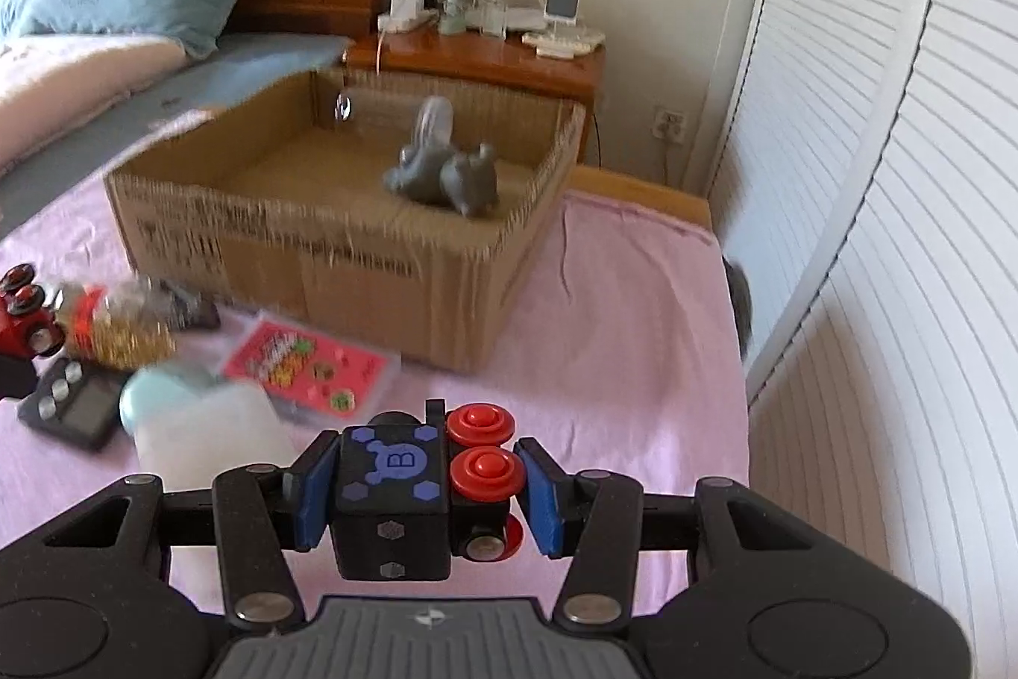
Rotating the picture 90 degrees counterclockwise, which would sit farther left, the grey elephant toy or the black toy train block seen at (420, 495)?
the grey elephant toy

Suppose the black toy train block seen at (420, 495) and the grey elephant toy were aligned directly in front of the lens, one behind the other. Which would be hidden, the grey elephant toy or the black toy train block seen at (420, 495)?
the grey elephant toy

